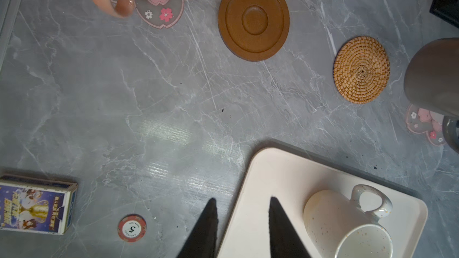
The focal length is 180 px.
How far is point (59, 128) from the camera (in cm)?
25.0
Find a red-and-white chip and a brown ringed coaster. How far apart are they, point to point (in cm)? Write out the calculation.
Red-and-white chip: at (133, 225), depth ≈ 27.7 cm
Brown ringed coaster: at (254, 13), depth ≈ 27.4 cm
Difference across the image ≈ 35.1 cm
Depth difference = 27.7 − 27.4 = 0.3 cm
Total distance = √(difference across the image² + depth difference²) = √(35.1² + 0.3²) = 35.1 cm
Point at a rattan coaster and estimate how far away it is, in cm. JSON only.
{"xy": [361, 71], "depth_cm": 31.5}
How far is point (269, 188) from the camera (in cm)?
30.8
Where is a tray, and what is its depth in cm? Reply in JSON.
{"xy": [285, 176], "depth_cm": 31.1}
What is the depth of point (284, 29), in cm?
27.9
